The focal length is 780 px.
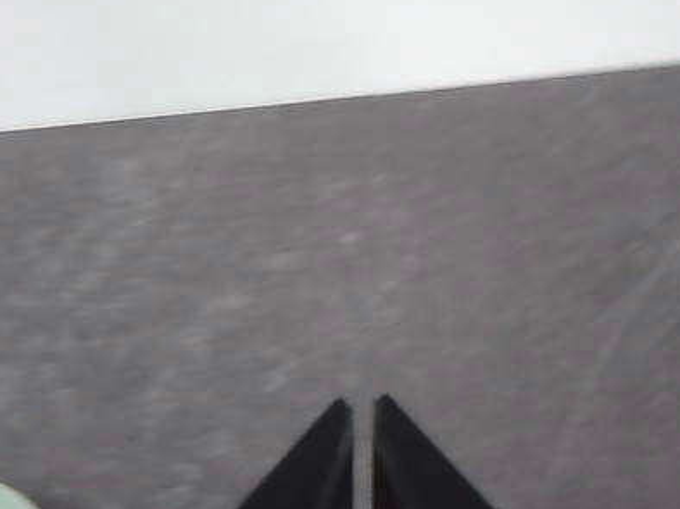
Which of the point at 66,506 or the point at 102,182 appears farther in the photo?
the point at 102,182

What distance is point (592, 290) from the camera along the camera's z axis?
39.7 centimetres

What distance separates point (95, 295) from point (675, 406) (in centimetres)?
31.7

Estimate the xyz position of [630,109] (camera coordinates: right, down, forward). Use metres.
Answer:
(0.230, -0.115, 0.609)

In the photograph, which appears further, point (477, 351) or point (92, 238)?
point (92, 238)

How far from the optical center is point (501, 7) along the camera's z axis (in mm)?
661

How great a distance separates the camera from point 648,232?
0.44 meters

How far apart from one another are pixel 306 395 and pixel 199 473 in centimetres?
5.9

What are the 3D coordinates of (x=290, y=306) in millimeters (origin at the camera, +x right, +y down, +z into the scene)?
(-27, 28, 423)

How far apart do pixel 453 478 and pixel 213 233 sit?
0.43 m

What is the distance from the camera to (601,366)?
0.34 metres

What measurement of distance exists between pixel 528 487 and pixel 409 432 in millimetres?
202

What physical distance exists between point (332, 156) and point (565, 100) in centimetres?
20.4

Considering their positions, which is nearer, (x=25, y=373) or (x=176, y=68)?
(x=25, y=373)

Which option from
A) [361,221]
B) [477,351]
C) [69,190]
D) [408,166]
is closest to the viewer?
[477,351]

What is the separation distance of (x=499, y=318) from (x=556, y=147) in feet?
0.73

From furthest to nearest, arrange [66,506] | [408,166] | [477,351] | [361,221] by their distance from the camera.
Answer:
1. [408,166]
2. [361,221]
3. [477,351]
4. [66,506]

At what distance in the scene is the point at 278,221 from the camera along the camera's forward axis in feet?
1.69

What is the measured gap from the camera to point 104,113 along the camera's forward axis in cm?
75.4

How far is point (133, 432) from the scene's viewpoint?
0.35 meters

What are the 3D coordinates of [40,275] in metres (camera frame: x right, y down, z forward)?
(-0.188, 0.013, 0.495)

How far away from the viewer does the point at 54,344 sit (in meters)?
0.42

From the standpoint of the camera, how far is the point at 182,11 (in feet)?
2.28
